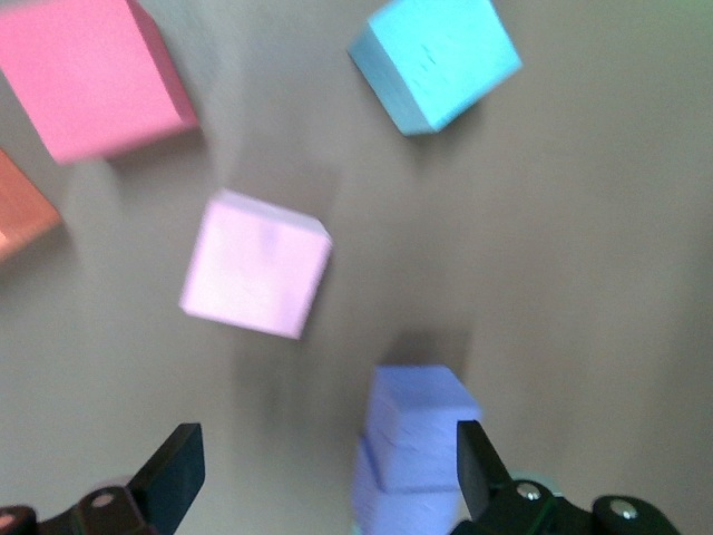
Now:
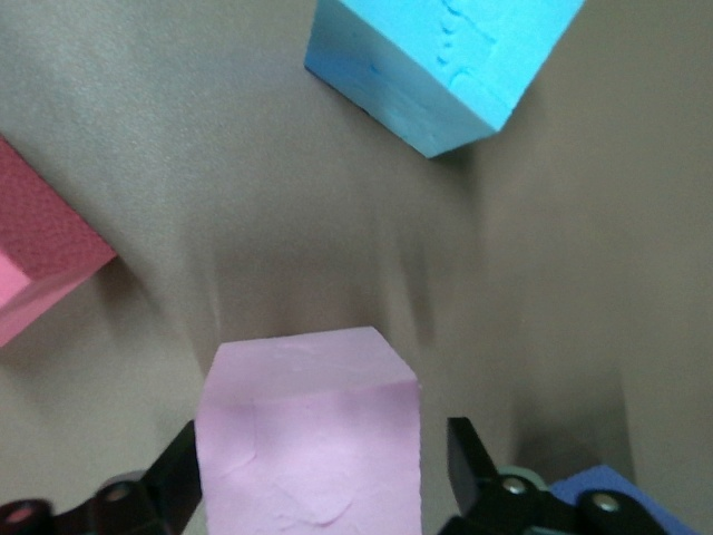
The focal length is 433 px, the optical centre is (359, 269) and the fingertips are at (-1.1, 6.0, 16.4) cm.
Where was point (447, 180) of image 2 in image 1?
[408, 151]
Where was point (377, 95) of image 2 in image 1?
[382, 85]
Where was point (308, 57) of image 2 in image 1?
[350, 47]
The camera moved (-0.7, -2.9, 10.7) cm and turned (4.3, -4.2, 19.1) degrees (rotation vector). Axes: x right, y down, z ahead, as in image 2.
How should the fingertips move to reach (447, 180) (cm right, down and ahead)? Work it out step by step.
Same point in image 1: (408, 151)
Lens distortion: small
Without the rotation = (408, 151) rotated by (-4.3, 4.2, -19.1) degrees = (403, 169)
Shift in x = 403 − 447 = -44 px
Pixels from centre = 403 − 359 = 44 px
Depth = (focal length × move right − pixels from centre × move ahead) / shift = (433 × (-0.7) − 44 × 10.7) / (-44) = (-303.1 − 470.8) / (-44) = -773.9 / (-44) = 17.6 cm
Right of the camera = (x − centre x) × depth / focal length = (447 − 359) × 17.6 / 433 = 3.6 cm
Down from the camera = (y − centre y) × depth / focal length = (180 − 269) × 17.6 / 433 = -3.6 cm
From the fingertips = (right, down, depth) − fingertips = (3.6, -3.6, 17.6) − (-1.1, 6.0, 16.4) = (4.7, -9.6, 1.2) cm
Would the fingertips close on that exact spot? no
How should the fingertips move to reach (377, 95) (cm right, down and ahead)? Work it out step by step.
Same point in image 1: (382, 85)
Lens distortion: small
Without the rotation = (382, 85) rotated by (-4.3, 4.2, -19.1) degrees = (358, 119)
Shift in y = 119 − 95 = 24 px
Pixels from centre = 119 − 269 = -150 px
Depth = (focal length × move down − pixels from centre × move ahead) / shift = (433 × (-2.9) − (-150) × 10.7) / 24 = (-1255.7 − (-1605)) / 24 = 349.3 / 24 = 14.6 cm
Right of the camera = (x − centre x) × depth / focal length = (377 − 359) × 14.6 / 433 = 0.6 cm
Down from the camera = (y − centre y) × depth / focal length = (95 − 269) × 14.6 / 433 = -5.9 cm
From the fingertips = (right, down, depth) − fingertips = (0.6, -5.9, 14.6) − (-1.1, 6.0, 16.4) = (1.7, -11.9, -1.8) cm
Would the fingertips close on that exact spot? no
